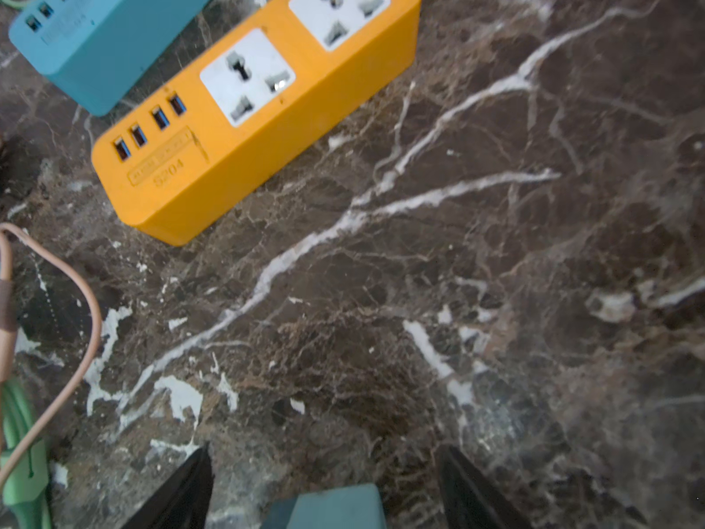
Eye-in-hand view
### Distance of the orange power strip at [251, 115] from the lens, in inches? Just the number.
4.9

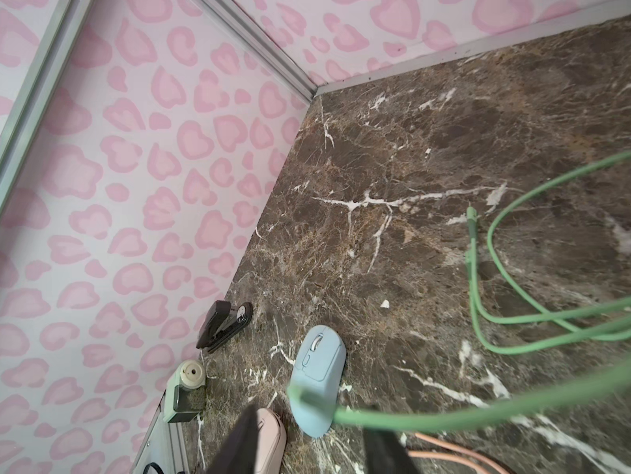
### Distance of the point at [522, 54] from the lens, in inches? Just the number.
10.8

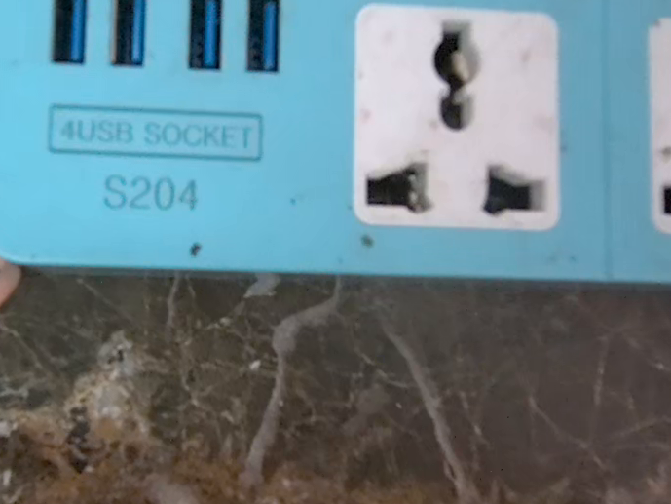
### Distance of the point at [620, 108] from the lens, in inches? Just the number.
4.6

